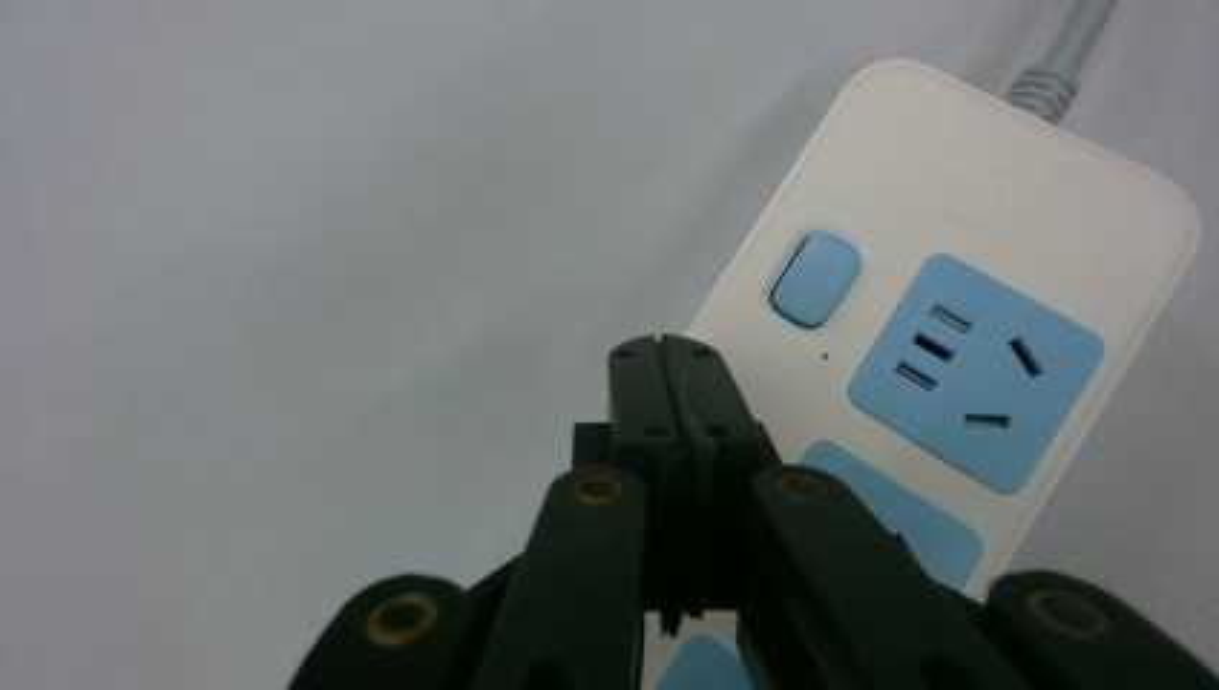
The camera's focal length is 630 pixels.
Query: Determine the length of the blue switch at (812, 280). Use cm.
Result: 2 cm
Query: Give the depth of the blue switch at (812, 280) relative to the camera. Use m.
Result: 0.12 m
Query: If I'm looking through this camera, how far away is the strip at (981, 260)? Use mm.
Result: 118 mm
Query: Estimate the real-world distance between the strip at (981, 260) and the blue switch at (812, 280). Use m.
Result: 0.03 m
